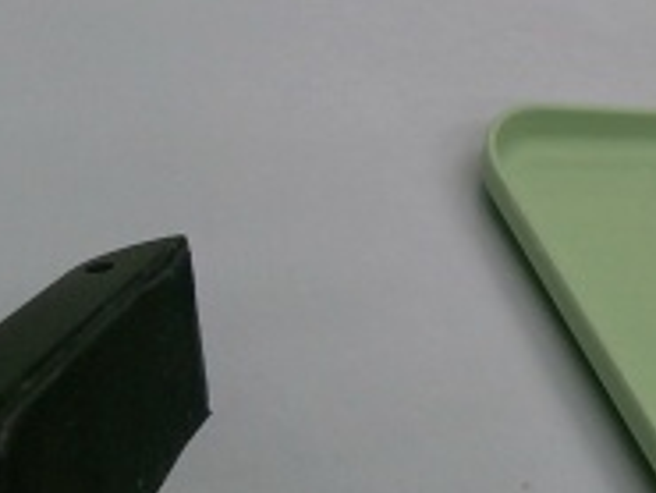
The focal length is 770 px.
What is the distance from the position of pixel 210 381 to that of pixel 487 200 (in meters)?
0.103

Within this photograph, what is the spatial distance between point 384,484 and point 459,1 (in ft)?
0.712

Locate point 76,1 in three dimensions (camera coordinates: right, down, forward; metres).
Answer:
(-0.071, -0.071, 0.245)

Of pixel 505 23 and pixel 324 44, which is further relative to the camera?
pixel 505 23

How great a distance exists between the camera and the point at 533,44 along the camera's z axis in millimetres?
307

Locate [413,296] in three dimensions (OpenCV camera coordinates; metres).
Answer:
(0.022, 0.013, 0.197)

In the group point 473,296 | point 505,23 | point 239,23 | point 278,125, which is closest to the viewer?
point 473,296

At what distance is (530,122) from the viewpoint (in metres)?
0.241

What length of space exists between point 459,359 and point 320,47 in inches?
4.94

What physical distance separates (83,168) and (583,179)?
0.147 metres

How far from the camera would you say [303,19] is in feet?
0.892

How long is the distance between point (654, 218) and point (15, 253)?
181 mm

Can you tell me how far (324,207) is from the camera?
0.212 meters

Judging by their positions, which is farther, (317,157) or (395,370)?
(317,157)

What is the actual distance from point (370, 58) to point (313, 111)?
0.040 m

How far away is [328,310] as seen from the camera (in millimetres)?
188

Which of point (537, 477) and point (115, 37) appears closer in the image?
point (537, 477)

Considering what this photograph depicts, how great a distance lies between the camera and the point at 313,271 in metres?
0.196

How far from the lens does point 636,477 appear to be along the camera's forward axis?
173 millimetres

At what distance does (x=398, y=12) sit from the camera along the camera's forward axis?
11.57 inches

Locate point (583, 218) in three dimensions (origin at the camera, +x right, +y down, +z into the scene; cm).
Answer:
(7.9, -0.9, 22.9)

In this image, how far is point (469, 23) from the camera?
303mm

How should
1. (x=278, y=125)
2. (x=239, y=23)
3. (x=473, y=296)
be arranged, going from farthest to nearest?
1. (x=239, y=23)
2. (x=278, y=125)
3. (x=473, y=296)
